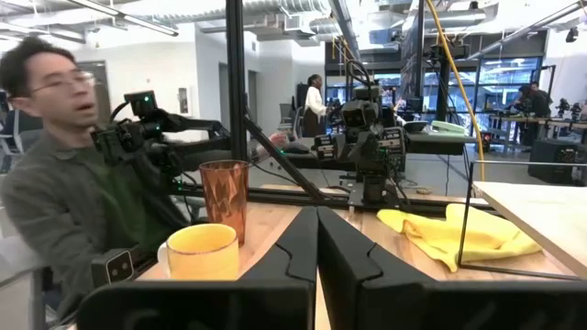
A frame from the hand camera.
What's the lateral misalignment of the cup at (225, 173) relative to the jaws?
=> Left: 127 mm.
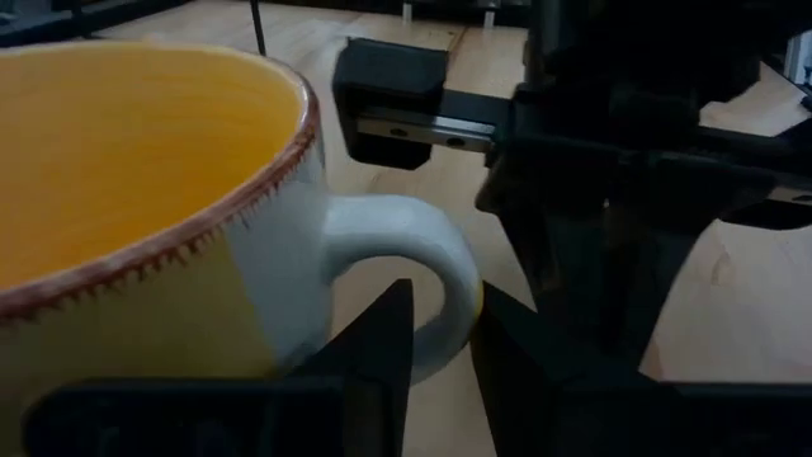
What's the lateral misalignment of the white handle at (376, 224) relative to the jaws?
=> Left: 17 mm.
